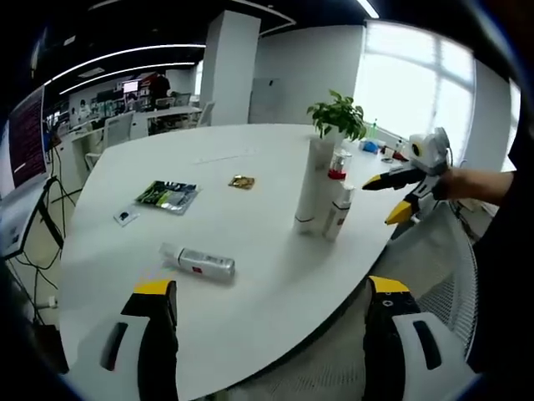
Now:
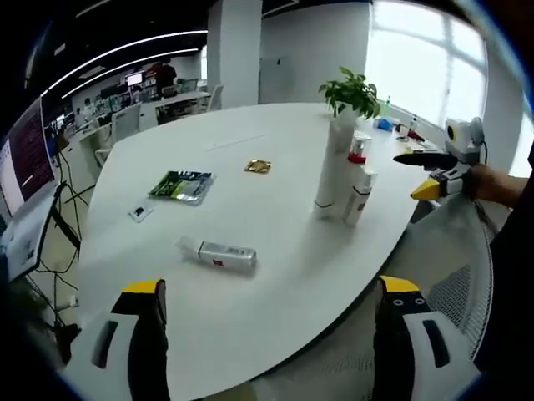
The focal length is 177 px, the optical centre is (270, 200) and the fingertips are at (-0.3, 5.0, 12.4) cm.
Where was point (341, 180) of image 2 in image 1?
[321, 196]
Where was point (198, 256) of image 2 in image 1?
[178, 263]
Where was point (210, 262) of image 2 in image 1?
[189, 269]
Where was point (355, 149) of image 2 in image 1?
[335, 166]
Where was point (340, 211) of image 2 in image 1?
[320, 226]
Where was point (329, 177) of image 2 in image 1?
[309, 192]
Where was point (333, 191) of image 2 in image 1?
[313, 206]
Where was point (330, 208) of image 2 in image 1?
[310, 223]
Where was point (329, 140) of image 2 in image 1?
[309, 156]
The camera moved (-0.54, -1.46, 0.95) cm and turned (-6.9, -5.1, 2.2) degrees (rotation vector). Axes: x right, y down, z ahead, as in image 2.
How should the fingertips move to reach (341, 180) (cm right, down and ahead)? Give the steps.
Same point in image 1: (321, 196)
Lens distortion: small
Without the rotation = (321, 196) rotated by (6.9, 5.1, -2.2) degrees = (339, 172)
Disparity in y = 172 − 180 = -8 px, too small to triangulate
Depth ≈ 28.9 cm
Right of the camera ≈ 12.3 cm
Down from the camera ≈ -3.4 cm
Offset = (right, down, depth) − fingertips = (12.3, -3.4, 28.9) − (-0.3, 5.0, 12.4) = (12.6, -8.4, 16.5) cm
Between the fingers? no
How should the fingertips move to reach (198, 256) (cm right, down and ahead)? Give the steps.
Same point in image 1: (178, 263)
Lens distortion: too large to triangulate
Depth ≈ 24.5 cm
Right of the camera ≈ -10.9 cm
Down from the camera ≈ 8.6 cm
Offset = (right, down, depth) − fingertips = (-10.9, 8.6, 24.5) − (-0.3, 5.0, 12.4) = (-10.6, 3.6, 12.1) cm
Between the fingers? no
